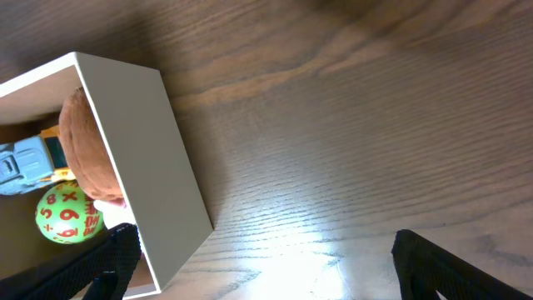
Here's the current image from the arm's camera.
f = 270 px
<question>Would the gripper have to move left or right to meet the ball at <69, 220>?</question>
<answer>Left.</answer>
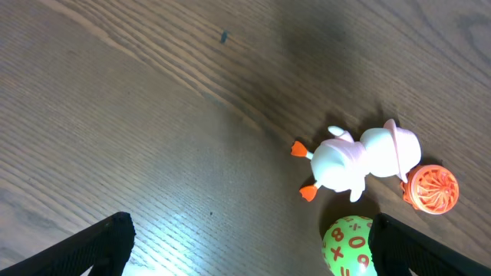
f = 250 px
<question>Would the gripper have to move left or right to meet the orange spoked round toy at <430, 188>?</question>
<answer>Right.</answer>
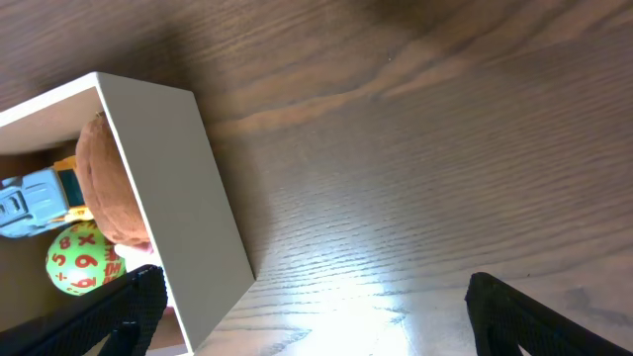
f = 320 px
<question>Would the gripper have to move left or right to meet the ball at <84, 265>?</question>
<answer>Left.</answer>
